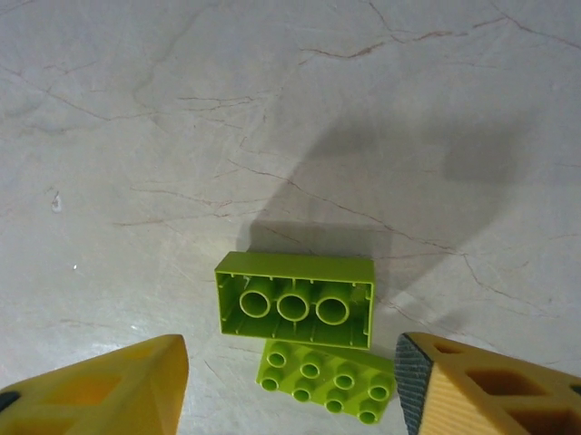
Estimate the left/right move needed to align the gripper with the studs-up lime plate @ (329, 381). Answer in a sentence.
Measured sideways from the fingers, the position of the studs-up lime plate @ (329, 381) is 18 millimeters to the right.
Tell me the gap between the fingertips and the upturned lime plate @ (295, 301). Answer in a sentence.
The upturned lime plate @ (295, 301) sits 57 millimeters from the gripper's fingertips.
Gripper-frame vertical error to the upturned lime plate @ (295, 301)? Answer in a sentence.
The up/down move of the end effector in its own frame that lines it up with the upturned lime plate @ (295, 301) is 25 millimeters down.
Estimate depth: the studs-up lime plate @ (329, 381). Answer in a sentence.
Judging by eye, the studs-up lime plate @ (329, 381) is 168 millimeters from the camera.
